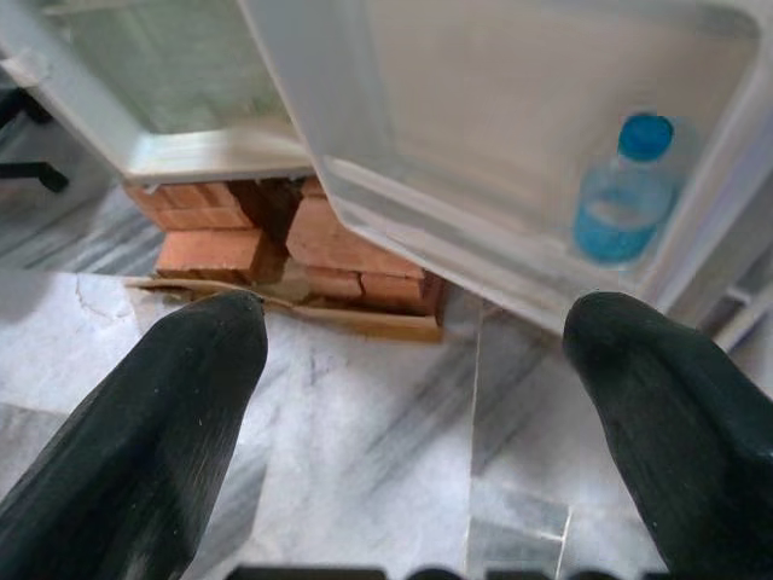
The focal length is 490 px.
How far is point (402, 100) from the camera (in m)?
0.459
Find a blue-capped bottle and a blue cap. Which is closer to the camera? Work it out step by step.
Blue-capped bottle: at (629, 192), depth ≈ 32.3 cm
Blue cap: at (645, 133), depth ≈ 28.4 cm
Comparison: 28.4 < 32.3
Answer: blue cap
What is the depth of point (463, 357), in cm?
80.5
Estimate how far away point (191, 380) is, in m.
0.068
